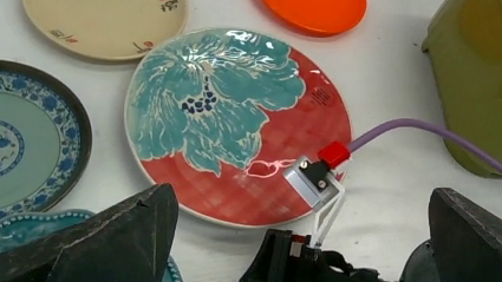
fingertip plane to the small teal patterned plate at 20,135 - 6 inches.
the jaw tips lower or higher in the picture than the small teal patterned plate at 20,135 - Lower.
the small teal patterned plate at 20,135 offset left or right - Left by 9 inches.
